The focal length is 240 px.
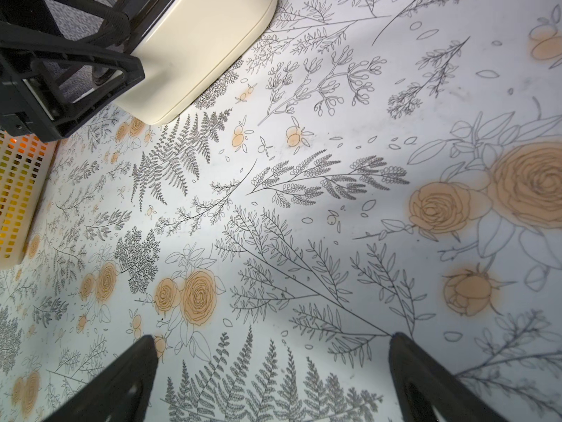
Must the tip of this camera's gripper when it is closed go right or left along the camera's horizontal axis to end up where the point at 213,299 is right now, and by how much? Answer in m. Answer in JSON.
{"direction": "left", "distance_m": 0.049}

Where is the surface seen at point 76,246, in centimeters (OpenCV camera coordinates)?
(-28.5, 4.6, 31.3)

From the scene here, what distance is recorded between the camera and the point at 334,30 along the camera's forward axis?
193mm

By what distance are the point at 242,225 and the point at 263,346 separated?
0.081m

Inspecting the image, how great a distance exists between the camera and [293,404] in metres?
0.136

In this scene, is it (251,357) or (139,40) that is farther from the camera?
(139,40)

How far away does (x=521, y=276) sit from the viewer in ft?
0.353

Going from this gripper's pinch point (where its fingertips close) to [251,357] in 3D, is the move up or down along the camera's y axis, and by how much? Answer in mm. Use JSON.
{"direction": "down", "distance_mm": 39}

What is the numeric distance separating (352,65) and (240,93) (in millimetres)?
108

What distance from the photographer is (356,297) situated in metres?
0.135

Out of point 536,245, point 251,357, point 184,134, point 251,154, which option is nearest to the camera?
point 536,245

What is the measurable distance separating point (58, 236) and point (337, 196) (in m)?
0.433

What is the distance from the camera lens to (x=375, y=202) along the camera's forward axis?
5.67 inches

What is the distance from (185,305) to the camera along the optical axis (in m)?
0.193

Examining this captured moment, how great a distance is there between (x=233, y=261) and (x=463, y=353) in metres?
0.142

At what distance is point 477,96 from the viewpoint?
5.26 inches

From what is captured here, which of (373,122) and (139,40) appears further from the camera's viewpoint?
(139,40)

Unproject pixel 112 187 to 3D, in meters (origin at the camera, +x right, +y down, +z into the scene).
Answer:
(-0.227, -0.030, 0.307)

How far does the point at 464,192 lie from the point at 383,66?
9.5 cm

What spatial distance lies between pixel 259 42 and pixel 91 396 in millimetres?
272

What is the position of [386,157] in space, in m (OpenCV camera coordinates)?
(0.064, -0.030, 0.148)

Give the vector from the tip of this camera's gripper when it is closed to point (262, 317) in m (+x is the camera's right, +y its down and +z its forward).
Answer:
(-0.009, 0.016, 0.064)

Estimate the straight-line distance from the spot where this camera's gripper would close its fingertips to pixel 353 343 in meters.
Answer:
0.058

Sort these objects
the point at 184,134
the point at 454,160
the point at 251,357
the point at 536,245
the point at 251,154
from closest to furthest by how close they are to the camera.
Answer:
the point at 536,245 → the point at 454,160 → the point at 251,357 → the point at 251,154 → the point at 184,134

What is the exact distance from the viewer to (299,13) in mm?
219

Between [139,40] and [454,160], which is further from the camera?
[139,40]

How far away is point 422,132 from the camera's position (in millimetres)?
142
